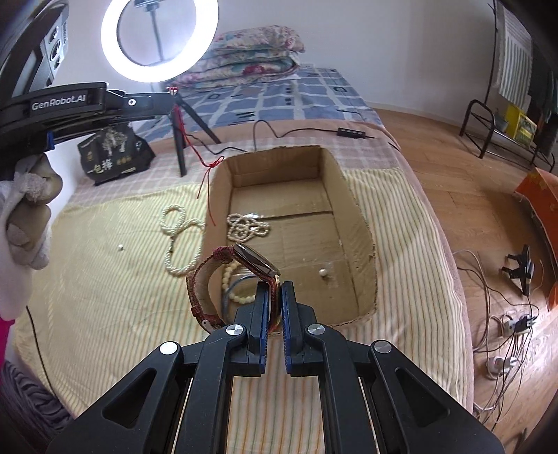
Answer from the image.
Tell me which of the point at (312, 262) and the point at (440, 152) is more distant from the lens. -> The point at (440, 152) lies farther out.
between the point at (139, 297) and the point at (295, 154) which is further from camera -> The point at (295, 154), it's more distant.
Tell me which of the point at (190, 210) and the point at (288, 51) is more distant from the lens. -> The point at (288, 51).
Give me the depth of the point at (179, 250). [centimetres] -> I'd estimate 29.9 cm.
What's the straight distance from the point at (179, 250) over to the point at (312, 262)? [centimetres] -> About 19.4 cm, straight-line.
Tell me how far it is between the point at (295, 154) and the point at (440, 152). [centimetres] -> My estimate is 123.7 cm.
